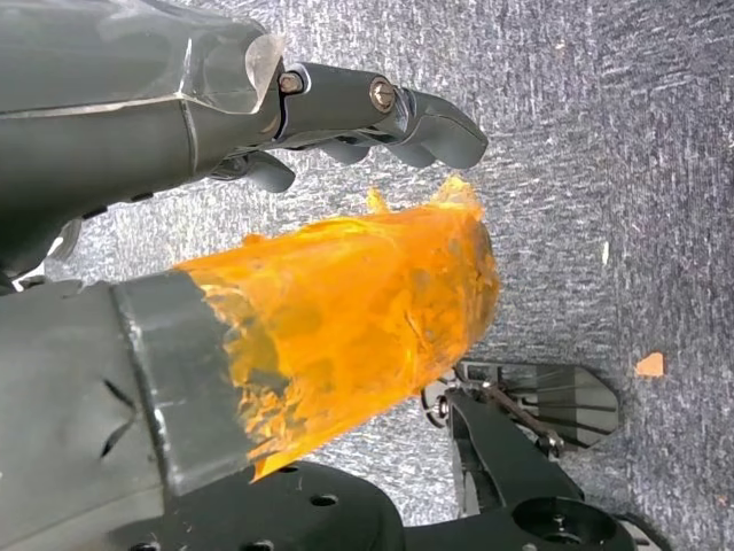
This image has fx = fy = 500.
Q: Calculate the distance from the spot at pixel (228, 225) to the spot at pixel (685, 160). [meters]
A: Close to 0.691 meters.
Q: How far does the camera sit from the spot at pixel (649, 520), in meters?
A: Roughly 0.564 meters from the viewpoint.
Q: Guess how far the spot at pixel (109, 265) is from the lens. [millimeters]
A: 1081 millimeters or so.
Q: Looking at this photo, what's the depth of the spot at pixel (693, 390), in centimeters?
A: It's about 53.7 centimeters away.
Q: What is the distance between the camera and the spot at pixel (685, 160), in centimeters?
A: Roughly 53.3 centimeters.
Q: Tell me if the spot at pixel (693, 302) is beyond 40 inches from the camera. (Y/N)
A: N
